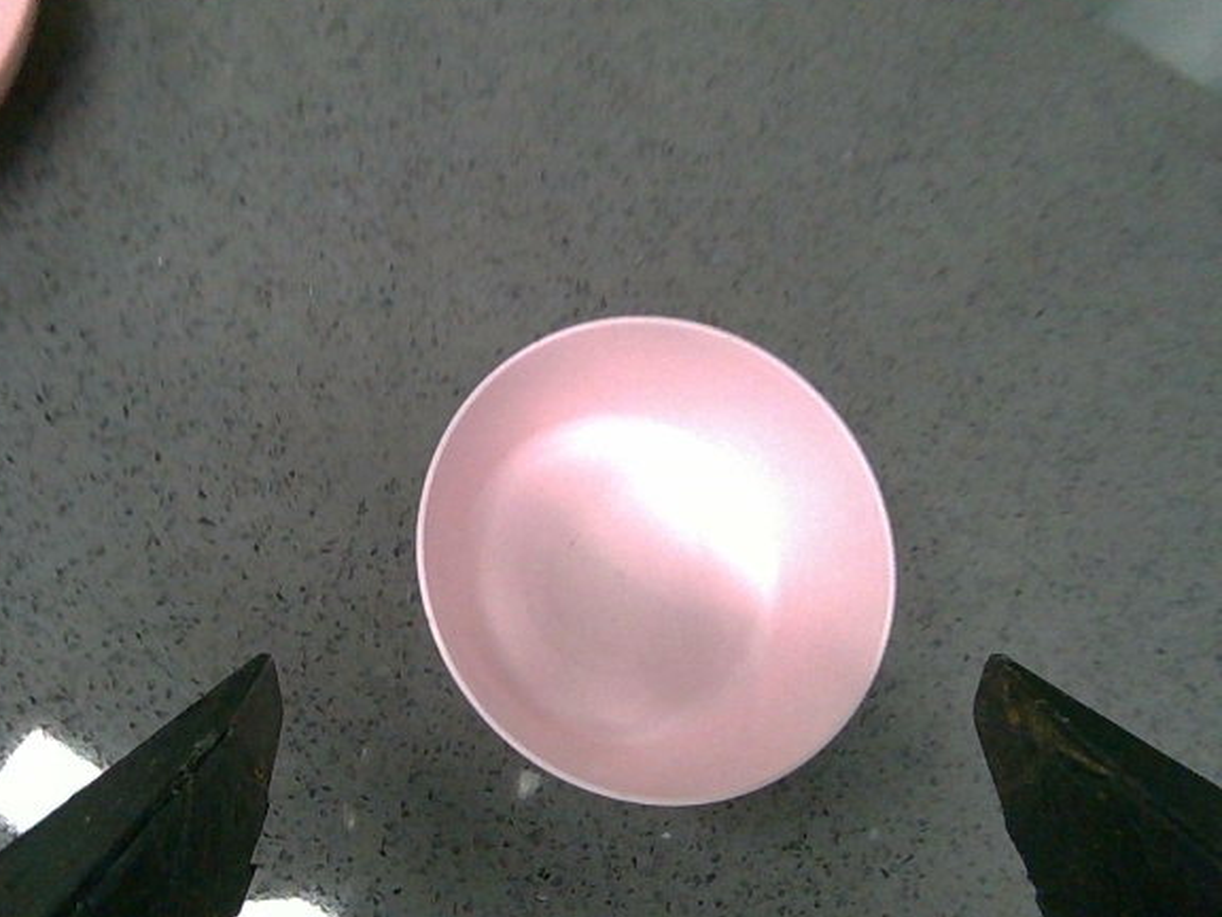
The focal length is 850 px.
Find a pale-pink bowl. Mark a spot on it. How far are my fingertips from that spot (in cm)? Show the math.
Where the fingertips would meet: pixel (610, 677), depth ≈ 10.0 cm
Pale-pink bowl: pixel (654, 535), depth ≈ 25.2 cm
Ahead = object depth − fingertip depth = 25.2 − 10.0 = 15.2 cm
Right of the fingertips ≈ 2.5 cm
Down from the fingertips ≈ -0.8 cm
Total distance = √(ahead² + right² + down²) = √(15.2² + 2.5² + (-0.8)²) = 15.4 cm
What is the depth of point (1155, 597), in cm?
27.6
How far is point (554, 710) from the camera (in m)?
0.230
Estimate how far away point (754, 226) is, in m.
0.292
